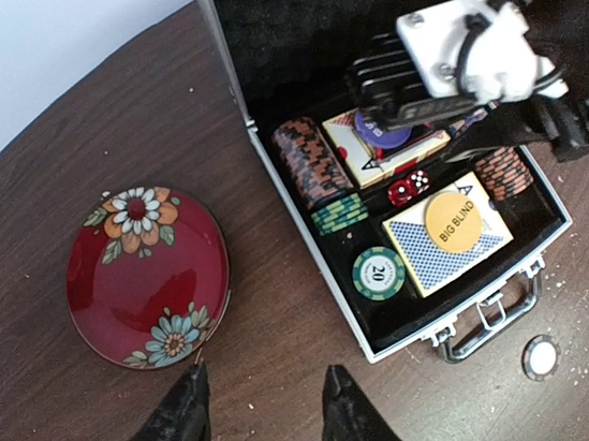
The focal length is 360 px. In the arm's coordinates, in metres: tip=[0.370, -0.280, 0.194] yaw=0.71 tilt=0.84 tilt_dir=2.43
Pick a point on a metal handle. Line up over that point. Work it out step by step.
Metal handle: at (489, 328)
Going straight down, the gripper lands at: (304, 357)
Offset right in the picture ≈ 0.147 m
Offset up in the picture ≈ 0.010 m
Picture right, in the arm's axes = (cos(yaw), sin(yaw)) = (cos(0.71), sin(0.71)) = (0.758, 0.652)
Picture up, in the arm's axes = (-sin(yaw), cos(yaw)) = (-0.652, 0.758)
Move = offset right × picture right + offset up × picture up = 0.147 × (0.758, 0.652) + 0.010 × (-0.652, 0.758) = (0.105, 0.103) m
New position = tip + move = (0.370, -0.280) + (0.105, 0.103) = (0.475, -0.177) m
Length of the move = √(0.105² + 0.103²) = 0.147 m
Already lined up (within 0.02 m)? 0.147 ≥ 0.02, so no
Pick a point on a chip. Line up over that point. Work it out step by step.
Chip: at (379, 267)
Going straight down, the gripper lands at: (304, 357)
Offset right in the picture ≈ 0.059 m
Offset up in the picture ≈ 0.064 m
Picture right, in the arm's axes = (cos(yaw), sin(yaw)) = (cos(0.71), sin(0.71)) = (0.758, 0.652)
Picture up, in the arm's axes = (-sin(yaw), cos(yaw)) = (-0.652, 0.758)
Move = offset right × picture right + offset up × picture up = 0.059 × (0.758, 0.652) + 0.064 × (-0.652, 0.758) = (0.003, 0.087) m
New position = tip + move = (0.370, -0.280) + (0.003, 0.087) = (0.373, -0.193) m
Length of the move = √(0.003² + 0.087²) = 0.087 m
Already lined up (within 0.02 m)? 0.087 ≥ 0.02, so no
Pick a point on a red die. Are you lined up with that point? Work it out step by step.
Red die: at (400, 192)
Going straight down, the gripper lands at: (304, 357)
Offset right in the picture ≈ 0.082 m
Offset up in the picture ≈ 0.121 m
Picture right, in the arm's axes = (cos(yaw), sin(yaw)) = (cos(0.71), sin(0.71)) = (0.758, 0.652)
Picture up, in the arm's axes = (-sin(yaw), cos(yaw)) = (-0.652, 0.758)
Move = offset right × picture right + offset up × picture up = 0.082 × (0.758, 0.652) + 0.121 × (-0.652, 0.758) = (-0.017, 0.145) m
New position = tip + move = (0.370, -0.280) + (-0.017, 0.145) = (0.353, -0.135) m
Length of the move = √((-0.017)² + 0.145²) = 0.146 m
Lined up (within 0.02 m)? 0.146 ≥ 0.02, so no
